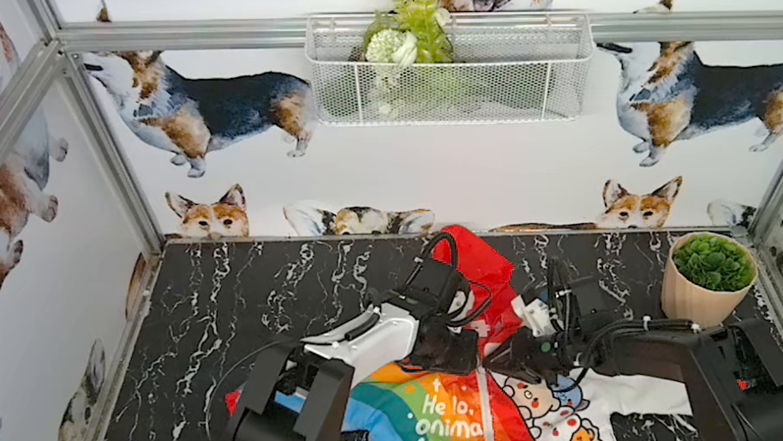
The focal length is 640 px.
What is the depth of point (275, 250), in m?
1.23
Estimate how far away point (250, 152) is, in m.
1.13
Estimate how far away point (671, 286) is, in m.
1.05
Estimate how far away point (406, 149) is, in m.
1.14
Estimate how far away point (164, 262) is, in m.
1.24
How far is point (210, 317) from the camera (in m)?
1.13
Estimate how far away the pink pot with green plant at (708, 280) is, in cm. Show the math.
Real size ≈ 14.4 cm
Opposite edges: (662, 280), (755, 280)
Apparent size = 755 - 662 = 93 px
Distance from the camera = focal length * real size / apparent size = 640 * 14.4 / 93 = 99.1 cm
